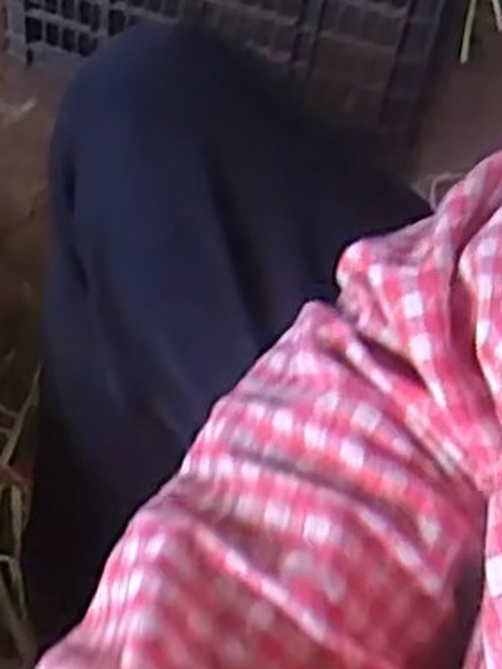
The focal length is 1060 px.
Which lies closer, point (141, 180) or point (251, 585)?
point (251, 585)

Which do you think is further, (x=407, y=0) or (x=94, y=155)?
(x=407, y=0)

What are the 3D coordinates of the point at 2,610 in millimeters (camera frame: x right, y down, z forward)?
(-165, 183, 715)

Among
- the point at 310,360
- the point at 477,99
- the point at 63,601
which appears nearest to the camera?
the point at 310,360

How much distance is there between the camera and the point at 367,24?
105.1 cm

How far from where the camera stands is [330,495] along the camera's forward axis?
1.059 ft

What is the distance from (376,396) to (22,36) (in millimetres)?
954

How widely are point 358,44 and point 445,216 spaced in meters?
0.735

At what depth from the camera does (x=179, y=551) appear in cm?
31.8

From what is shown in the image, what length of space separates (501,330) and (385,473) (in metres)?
0.060

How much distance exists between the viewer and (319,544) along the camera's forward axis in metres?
0.315

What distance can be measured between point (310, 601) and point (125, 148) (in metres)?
0.241

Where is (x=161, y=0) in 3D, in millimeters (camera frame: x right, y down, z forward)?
(-93, -348, 1083)

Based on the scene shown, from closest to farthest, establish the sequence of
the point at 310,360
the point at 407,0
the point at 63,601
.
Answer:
the point at 310,360, the point at 63,601, the point at 407,0

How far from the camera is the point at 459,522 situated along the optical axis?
1.106ft

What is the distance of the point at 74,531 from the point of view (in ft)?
2.757

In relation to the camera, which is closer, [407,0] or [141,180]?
[141,180]

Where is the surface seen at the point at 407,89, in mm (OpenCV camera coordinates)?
(153, -240, 1034)

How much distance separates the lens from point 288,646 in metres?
0.308

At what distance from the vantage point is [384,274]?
1.123ft

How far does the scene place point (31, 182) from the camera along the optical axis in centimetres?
105.6

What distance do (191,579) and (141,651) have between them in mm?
30

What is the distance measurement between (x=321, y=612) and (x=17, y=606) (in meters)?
0.472
